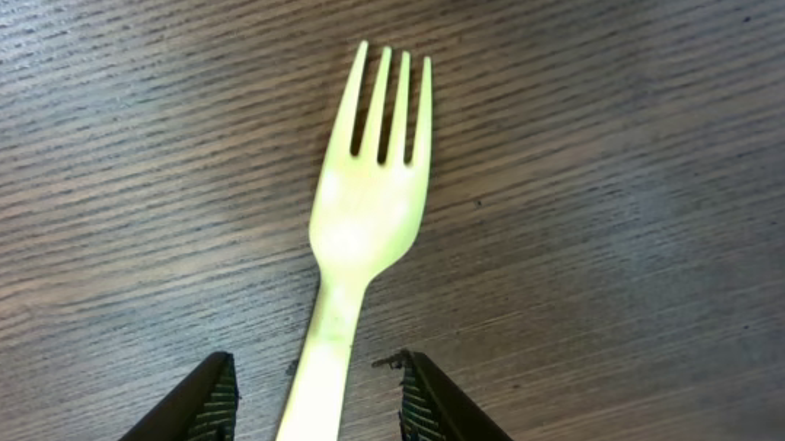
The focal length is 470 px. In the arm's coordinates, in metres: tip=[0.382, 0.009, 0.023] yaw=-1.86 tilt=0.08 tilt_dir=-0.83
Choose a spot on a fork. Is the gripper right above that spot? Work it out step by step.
Fork: at (366, 220)
Spot straight below the gripper: (314, 286)
Offset right in the picture: about 0.012 m
Offset up in the picture: about 0.021 m
Picture right, in the arm's axes = (cos(yaw), sin(yaw)) = (cos(-1.86), sin(-1.86)) = (-0.285, -0.958)
Picture up, in the arm's axes = (-sin(yaw), cos(yaw)) = (0.958, -0.285)
Move = offset right * picture right + offset up * picture up = 0.012 * (-0.285, -0.958) + 0.021 * (0.958, -0.285) = (0.017, -0.017) m
Target = tip + move = (0.382, 0.009) + (0.017, -0.017) = (0.399, -0.008) m
Length of the move = sqrt(0.017^2 + (-0.017)^2) = 0.024 m
Lined up (within 0.02 m)? 0.024 >= 0.02, so no
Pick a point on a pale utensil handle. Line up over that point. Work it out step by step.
Pale utensil handle: at (308, 437)
Spot straight below the gripper: (314, 286)
Offset right in the picture: about -0.002 m
Offset up in the picture: about -0.050 m
Picture right, in the arm's axes = (cos(yaw), sin(yaw)) = (cos(-1.86), sin(-1.86)) = (-0.285, -0.958)
Picture up, in the arm's axes = (-sin(yaw), cos(yaw)) = (0.958, -0.285)
Move = offset right * picture right + offset up * picture up = -0.002 * (-0.285, -0.958) + (-0.050) * (0.958, -0.285) = (-0.047, 0.016) m
Target = tip + move = (0.382, 0.009) + (-0.047, 0.016) = (0.335, 0.025) m
Length of the move = sqrt((-0.047)^2 + 0.016^2) = 0.050 m
Lined up to begin with (within 0.02 m)? 0.050 >= 0.02, so no
